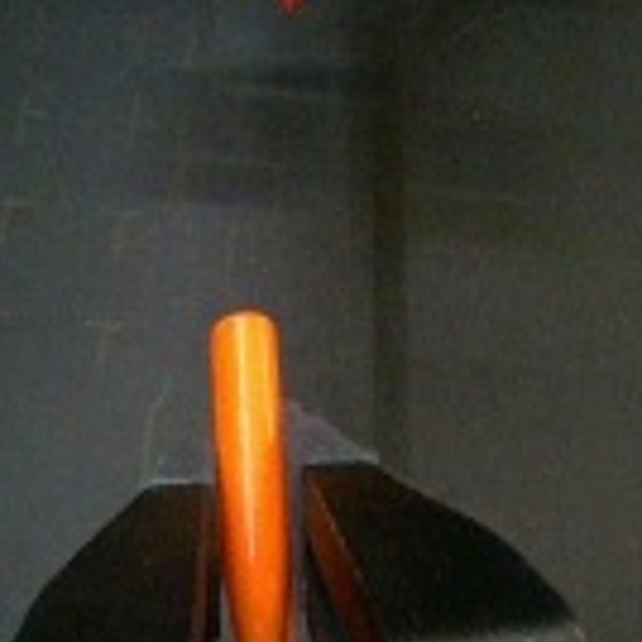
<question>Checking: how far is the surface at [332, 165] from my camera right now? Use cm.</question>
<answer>About 33.9 centimetres.</answer>
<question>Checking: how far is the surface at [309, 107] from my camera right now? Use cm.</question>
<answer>About 34.9 centimetres.</answer>
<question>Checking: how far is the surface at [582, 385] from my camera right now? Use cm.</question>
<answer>About 31.1 centimetres.</answer>
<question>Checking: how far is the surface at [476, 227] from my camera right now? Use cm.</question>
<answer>About 33.4 centimetres.</answer>
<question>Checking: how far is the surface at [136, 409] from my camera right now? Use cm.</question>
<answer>About 28.7 centimetres.</answer>
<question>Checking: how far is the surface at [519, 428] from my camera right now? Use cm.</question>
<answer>About 30.2 centimetres.</answer>
